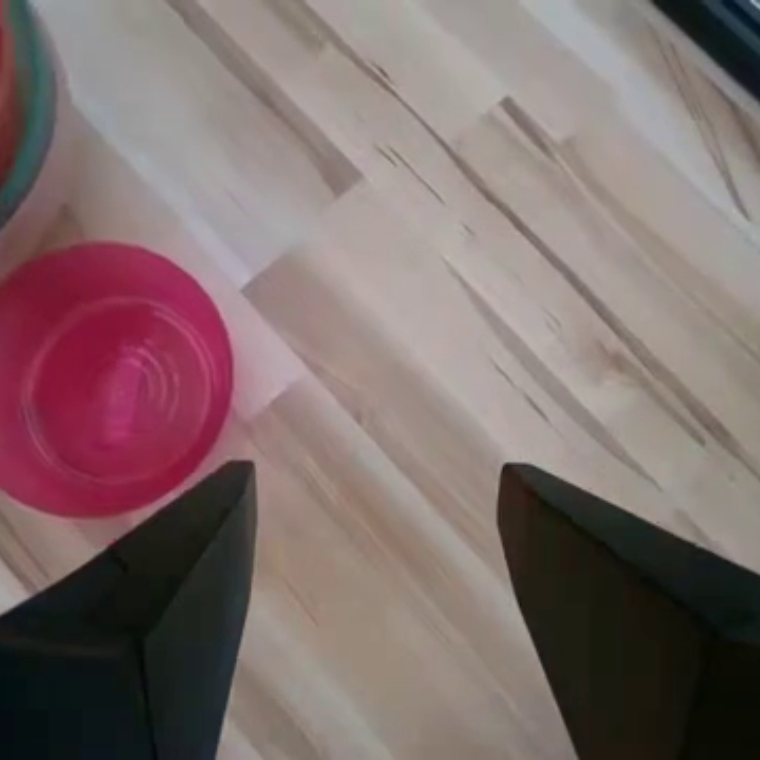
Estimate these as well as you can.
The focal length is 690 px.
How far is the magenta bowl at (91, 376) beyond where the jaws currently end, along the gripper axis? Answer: Estimated 0.21 m.
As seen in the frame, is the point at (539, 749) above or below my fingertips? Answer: The point at (539, 749) appears below the fingertips in the frame.
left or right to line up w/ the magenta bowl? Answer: My answer: left.
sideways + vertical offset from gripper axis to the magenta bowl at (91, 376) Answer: You'd move 0.12 m to the left and 0.06 m down.
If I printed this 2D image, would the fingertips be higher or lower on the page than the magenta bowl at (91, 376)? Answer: In the 2D image, the fingertips appear lower than the magenta bowl at (91, 376).
